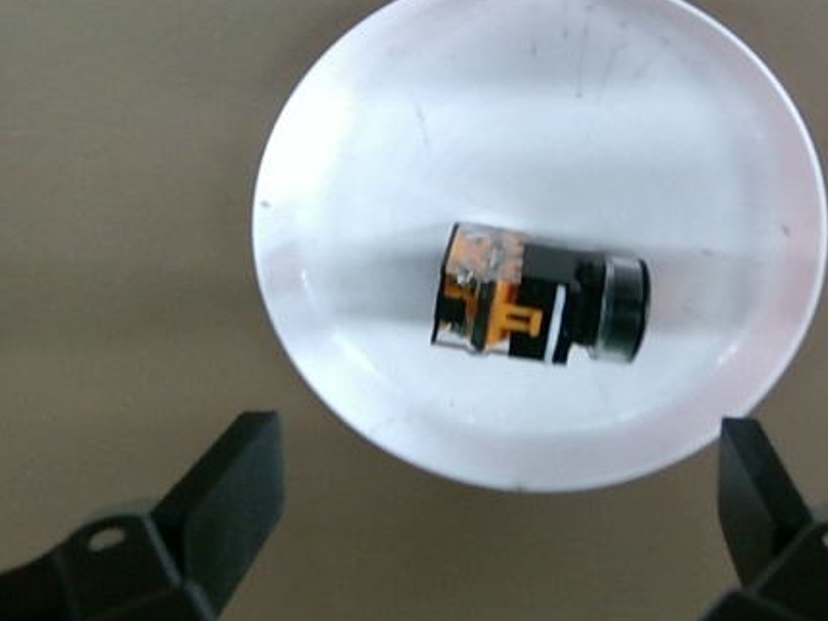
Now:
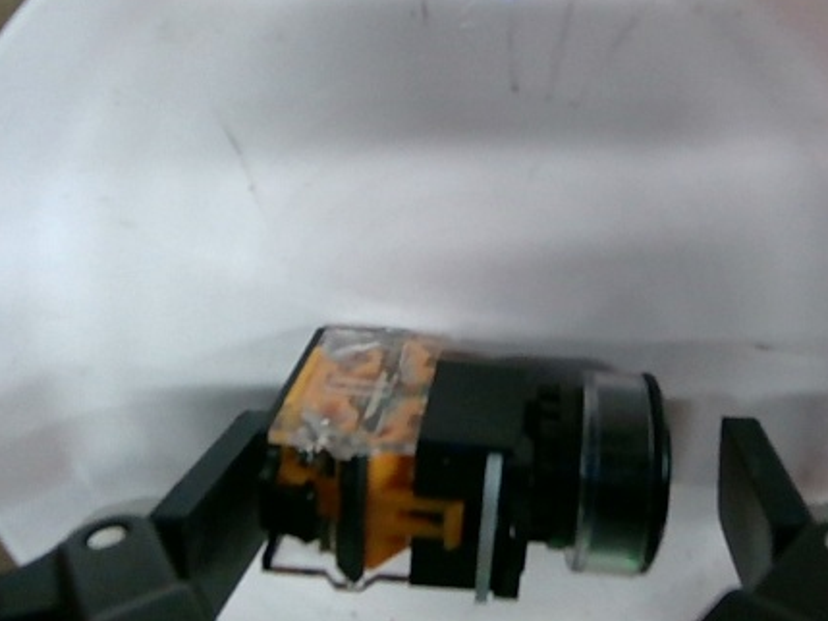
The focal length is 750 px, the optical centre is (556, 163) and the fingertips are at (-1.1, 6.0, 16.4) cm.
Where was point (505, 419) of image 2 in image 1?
[566, 270]
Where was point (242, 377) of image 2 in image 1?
[406, 247]
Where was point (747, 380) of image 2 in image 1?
[697, 270]
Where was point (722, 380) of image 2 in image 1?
[682, 269]
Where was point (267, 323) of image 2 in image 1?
[424, 218]
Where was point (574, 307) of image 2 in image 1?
[599, 220]
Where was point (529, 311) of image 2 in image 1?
[573, 221]
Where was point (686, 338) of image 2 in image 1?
[662, 243]
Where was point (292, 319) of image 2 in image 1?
[438, 217]
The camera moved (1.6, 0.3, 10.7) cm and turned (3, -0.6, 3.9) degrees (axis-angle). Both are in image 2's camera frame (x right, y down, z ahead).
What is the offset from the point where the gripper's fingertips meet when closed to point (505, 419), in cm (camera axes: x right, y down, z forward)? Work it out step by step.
In image 1: (566, 270)
Lens distortion: small
With the camera's turn undone = (566, 270) rotated by (-3, 0.6, -3.9) degrees = (583, 309)
Parallax in y = 309 − 419 = -110 px
Pixels from centre = 309 − 163 = 146 px
Depth = (focal length × move down − pixels from centre × move ahead) ÷ parallax = (750 × 0.3 − 146 × 10.7) ÷ (-110) = (225 − 1562.2) ÷ (-110) = -1337.2 ÷ (-110) = 12.2 cm
Right of the camera = (x − centre x) × depth ÷ focal length = (505 − 556) × 12.2 ÷ 750 = -0.8 cm
Down from the camera = (y − centre y) × depth ÷ focal length = (419 − 163) × 12.2 ÷ 750 = 4.2 cm
Offset = (right, down, depth) − fingertips = (-0.8, 4.2, 12.2) − (-1.1, 6.0, 16.4) = (0.3, -1.8, -4.2) cm
Would the fingertips close on that exact spot? no
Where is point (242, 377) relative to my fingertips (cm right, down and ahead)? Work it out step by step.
In image 1: (406, 247)
Lens distortion: small
With the camera's turn undone = (406, 247) rotated by (-3, 0.6, -3.9) degrees = (420, 297)
Parallax in x = 420 − 242 = 178 px
Pixels from centre = 420 − 556 = -136 px
Depth = (focal length × move right − pixels from centre × move ahead) ÷ parallax = (750 × 1.6 − (-136) × 10.7) ÷ 178 = (1200 − (-1455.2)) ÷ 178 = 2655.2 ÷ 178 = 14.9 cm
Right of the camera = (x − centre x) × depth ÷ focal length = (242 − 556) × 14.9 ÷ 750 = -6.2 cm
Down from the camera = (y − centre y) × depth ÷ focal length = (377 − 163) × 14.9 ÷ 750 = 4.3 cm
Offset = (right, down, depth) − fingertips = (-6.2, 4.3, 14.9) − (-1.1, 6.0, 16.4) = (-5.1, -1.7, -1.5) cm
Would the fingertips close on that exact spot? no
